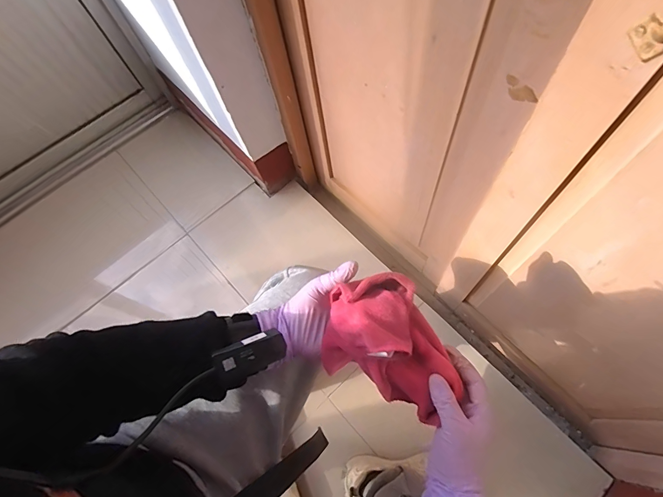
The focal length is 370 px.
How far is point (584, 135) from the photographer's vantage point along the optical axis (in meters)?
0.347

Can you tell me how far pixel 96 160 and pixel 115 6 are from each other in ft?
1.601

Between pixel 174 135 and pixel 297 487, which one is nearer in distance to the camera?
pixel 297 487

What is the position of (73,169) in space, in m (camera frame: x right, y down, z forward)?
(-0.834, -0.256, 1.262)

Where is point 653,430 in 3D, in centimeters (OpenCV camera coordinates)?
(54.6, 30.8, 57.8)

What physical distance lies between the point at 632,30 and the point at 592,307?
1.315 feet

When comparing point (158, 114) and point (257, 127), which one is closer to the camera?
point (257, 127)

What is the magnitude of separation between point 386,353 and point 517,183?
11.16 inches

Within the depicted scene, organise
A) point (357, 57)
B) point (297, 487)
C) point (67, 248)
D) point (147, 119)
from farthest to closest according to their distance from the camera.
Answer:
point (67, 248) → point (147, 119) → point (297, 487) → point (357, 57)

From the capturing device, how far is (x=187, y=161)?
4.501 feet

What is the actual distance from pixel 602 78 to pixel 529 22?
0.089 m

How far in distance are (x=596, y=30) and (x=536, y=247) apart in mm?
304

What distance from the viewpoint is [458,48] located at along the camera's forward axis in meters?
0.430

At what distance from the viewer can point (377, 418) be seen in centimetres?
81.5

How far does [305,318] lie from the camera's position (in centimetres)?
41.0

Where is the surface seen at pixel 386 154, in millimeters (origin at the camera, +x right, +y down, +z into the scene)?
(112, -191, 744)

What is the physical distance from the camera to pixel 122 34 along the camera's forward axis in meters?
1.072

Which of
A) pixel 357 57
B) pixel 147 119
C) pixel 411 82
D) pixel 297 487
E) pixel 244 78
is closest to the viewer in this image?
pixel 411 82

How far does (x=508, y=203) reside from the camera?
0.499 meters

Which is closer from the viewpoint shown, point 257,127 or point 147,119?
point 257,127

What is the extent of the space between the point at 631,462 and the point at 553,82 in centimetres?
75.6

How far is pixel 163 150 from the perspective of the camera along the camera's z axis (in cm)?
132.9

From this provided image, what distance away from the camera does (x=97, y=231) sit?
56.35 inches
